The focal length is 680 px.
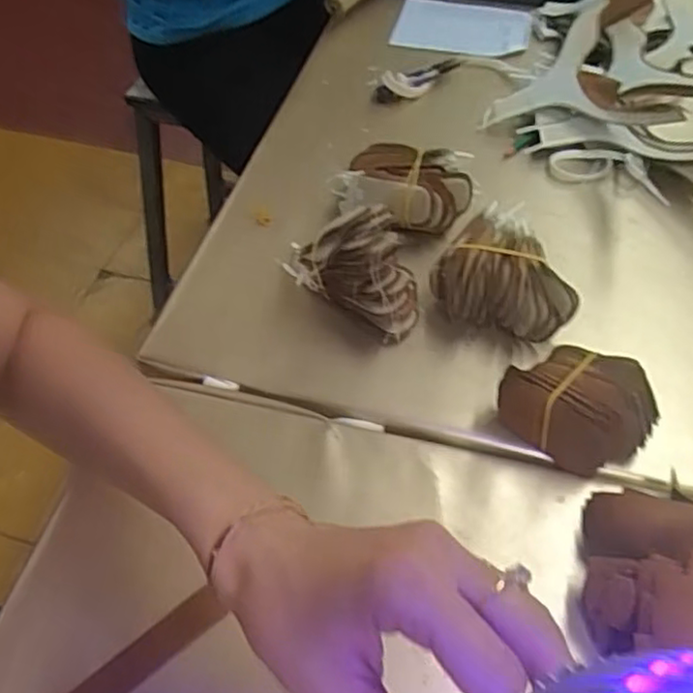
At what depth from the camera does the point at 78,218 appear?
61.41 inches

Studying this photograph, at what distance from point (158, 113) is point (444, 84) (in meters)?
0.512

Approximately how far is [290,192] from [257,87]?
14.82 inches

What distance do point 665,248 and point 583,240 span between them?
0.231ft

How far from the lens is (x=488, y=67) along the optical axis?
67.0cm

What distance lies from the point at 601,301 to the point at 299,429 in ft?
0.827

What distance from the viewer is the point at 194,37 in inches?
33.51

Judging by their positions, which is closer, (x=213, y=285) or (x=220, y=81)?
(x=213, y=285)

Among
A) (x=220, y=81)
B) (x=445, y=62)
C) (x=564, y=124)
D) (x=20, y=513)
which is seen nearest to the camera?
(x=564, y=124)

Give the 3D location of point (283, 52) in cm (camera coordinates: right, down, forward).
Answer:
(-8.0, -37.1, 86.5)

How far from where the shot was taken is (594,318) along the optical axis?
19.92 inches

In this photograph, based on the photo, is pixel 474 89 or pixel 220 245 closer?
pixel 220 245

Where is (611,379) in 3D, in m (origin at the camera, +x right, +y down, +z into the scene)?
(0.156, 0.020, 0.403)

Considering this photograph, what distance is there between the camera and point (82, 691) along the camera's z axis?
34.1 cm

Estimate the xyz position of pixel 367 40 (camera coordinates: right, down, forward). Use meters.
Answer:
(0.021, -0.313, 0.702)

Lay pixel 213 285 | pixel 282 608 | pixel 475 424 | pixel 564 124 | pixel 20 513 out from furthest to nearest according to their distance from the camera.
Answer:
pixel 20 513
pixel 564 124
pixel 213 285
pixel 475 424
pixel 282 608

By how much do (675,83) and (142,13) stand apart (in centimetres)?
62.7

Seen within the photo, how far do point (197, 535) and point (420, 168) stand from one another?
1.142 ft

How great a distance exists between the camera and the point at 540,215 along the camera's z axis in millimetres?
541

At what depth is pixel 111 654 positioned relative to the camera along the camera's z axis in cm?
35.3

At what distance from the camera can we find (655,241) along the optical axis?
0.550 m

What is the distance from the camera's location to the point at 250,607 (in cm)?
24.6

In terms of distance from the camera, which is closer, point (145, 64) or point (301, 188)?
point (301, 188)
